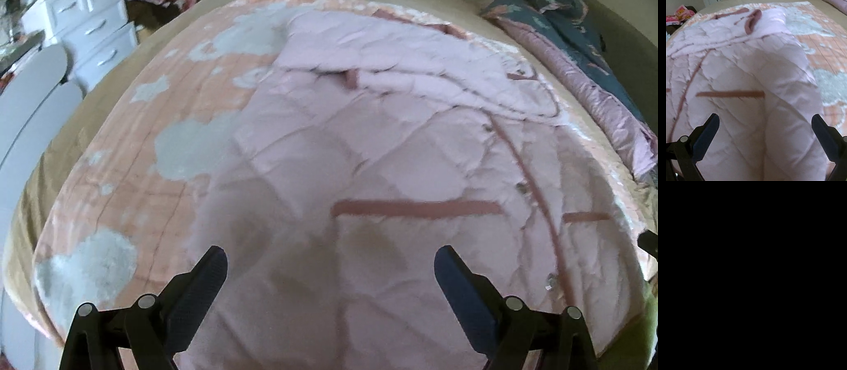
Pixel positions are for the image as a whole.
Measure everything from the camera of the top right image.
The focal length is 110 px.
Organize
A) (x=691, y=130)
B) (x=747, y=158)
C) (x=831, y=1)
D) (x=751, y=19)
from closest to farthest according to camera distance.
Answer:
(x=747, y=158) < (x=691, y=130) < (x=751, y=19) < (x=831, y=1)

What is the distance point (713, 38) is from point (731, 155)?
307 mm

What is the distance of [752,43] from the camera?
280 millimetres

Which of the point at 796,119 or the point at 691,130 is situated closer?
the point at 796,119

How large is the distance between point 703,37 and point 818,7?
27.54 inches

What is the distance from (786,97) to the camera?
0.161 m

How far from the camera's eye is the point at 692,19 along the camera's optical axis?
0.658m

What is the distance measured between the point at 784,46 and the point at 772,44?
33mm

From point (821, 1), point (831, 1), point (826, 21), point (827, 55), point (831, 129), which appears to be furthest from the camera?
point (821, 1)

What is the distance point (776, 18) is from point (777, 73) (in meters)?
0.224

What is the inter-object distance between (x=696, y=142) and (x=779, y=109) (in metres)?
0.116

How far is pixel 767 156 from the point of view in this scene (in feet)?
0.411

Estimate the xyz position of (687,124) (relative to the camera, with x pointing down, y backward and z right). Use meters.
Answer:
(0.062, -0.171, -0.123)

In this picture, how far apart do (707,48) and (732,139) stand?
11.48 inches

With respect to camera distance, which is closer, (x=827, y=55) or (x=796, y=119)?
(x=796, y=119)

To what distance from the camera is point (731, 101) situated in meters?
0.183

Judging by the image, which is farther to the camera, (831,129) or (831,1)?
(831,1)

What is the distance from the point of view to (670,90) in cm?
23.9

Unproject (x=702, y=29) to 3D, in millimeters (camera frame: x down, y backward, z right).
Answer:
(-215, -334, -199)

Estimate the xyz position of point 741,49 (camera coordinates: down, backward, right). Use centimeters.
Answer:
(-10.2, -27.2, -4.0)

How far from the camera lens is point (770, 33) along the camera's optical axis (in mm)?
276

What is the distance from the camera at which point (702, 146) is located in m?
0.074

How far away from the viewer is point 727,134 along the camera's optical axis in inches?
5.88
